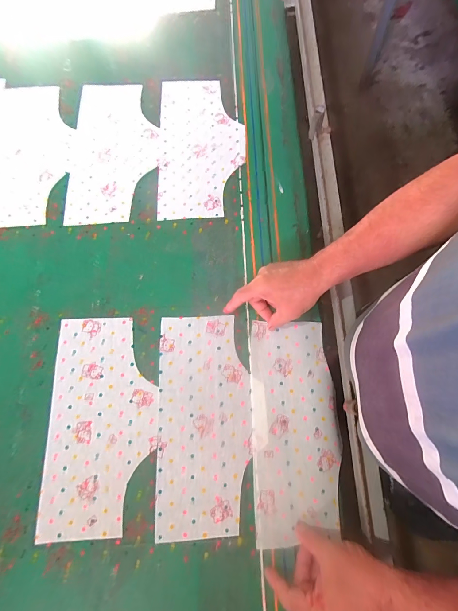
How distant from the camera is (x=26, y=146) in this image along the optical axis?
678 mm

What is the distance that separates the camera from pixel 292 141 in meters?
0.609

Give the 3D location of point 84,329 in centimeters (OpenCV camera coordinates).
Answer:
(-23.6, 4.3, 54.2)

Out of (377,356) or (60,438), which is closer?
(377,356)

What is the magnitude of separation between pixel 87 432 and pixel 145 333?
17.2 centimetres

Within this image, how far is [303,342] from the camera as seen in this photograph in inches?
19.29

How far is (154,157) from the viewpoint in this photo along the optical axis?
0.631m

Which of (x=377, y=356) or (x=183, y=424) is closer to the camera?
(x=377, y=356)

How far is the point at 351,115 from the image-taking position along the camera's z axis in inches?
65.46

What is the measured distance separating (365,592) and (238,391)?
0.285 m

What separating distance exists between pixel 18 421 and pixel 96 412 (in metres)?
0.125

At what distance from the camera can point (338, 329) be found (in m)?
0.474

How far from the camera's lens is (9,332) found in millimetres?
552

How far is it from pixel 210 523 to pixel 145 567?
103mm

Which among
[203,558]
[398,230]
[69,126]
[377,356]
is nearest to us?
[377,356]

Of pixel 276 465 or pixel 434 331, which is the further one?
pixel 276 465

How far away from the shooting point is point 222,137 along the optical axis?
0.625 metres

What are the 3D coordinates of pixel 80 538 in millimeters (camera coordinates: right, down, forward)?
(-208, 337, 451)

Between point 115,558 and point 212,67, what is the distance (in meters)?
0.907

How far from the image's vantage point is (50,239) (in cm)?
60.2

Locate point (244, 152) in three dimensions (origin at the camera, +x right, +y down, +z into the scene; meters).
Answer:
(0.039, -0.303, 0.611)

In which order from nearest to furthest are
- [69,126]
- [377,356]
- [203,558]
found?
[377,356], [203,558], [69,126]

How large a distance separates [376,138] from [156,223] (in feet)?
5.255
